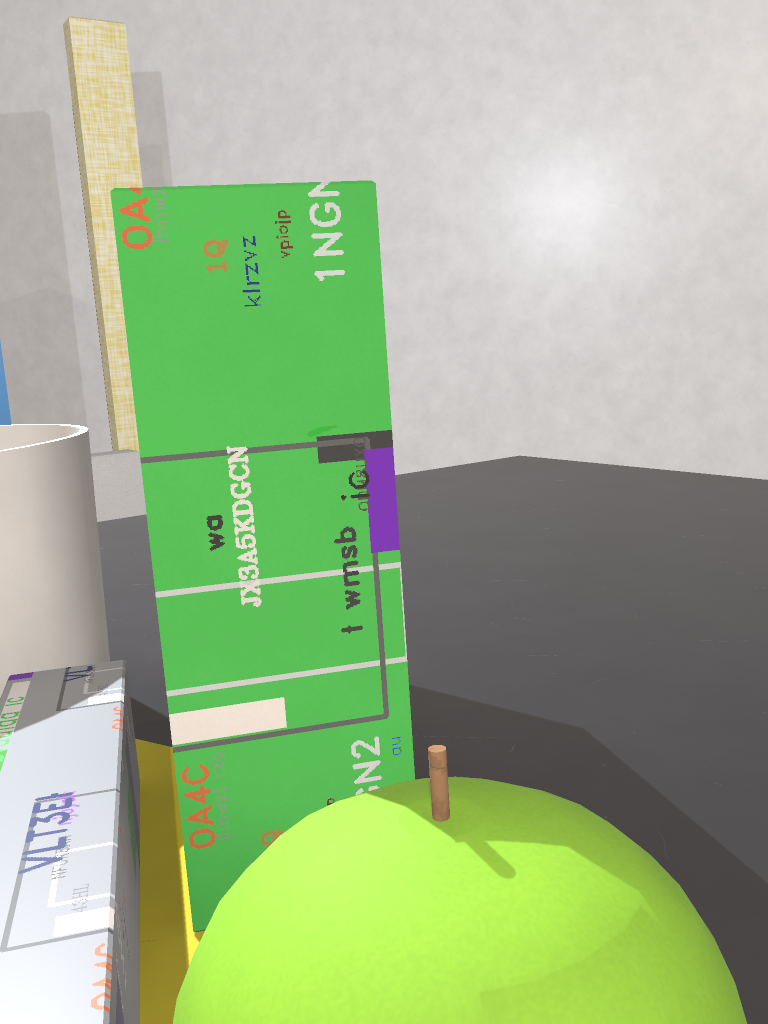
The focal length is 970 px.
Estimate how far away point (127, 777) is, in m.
0.264
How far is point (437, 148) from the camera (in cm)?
271.2
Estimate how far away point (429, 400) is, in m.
2.854
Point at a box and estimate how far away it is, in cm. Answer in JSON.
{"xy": [267, 504], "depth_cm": 23.1}
